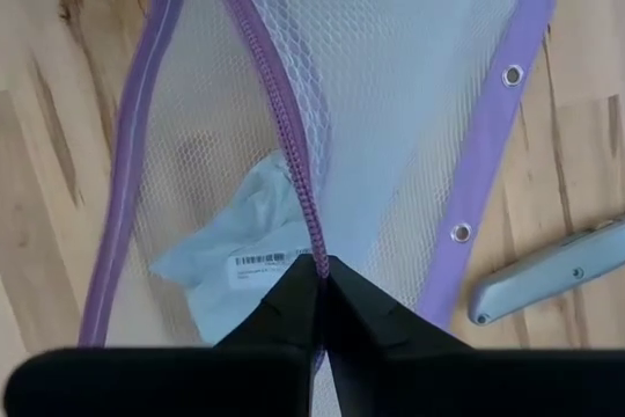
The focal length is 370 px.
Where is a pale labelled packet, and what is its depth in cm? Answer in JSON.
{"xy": [245, 261], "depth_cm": 24.2}
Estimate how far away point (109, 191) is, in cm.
24.8
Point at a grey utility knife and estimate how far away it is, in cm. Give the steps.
Pixel: (564, 266)
Edges: (553, 243), (572, 286)
Size in the image = sqrt((572 - 553)^2 + (286 - 243)^2) = 47 px
True size: about 3.0 cm
Depth = focal length * true size / size in the image = 370 * 3.0 / 47 = 23.6 cm
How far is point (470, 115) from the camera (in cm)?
24.4
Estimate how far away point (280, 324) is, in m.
0.064
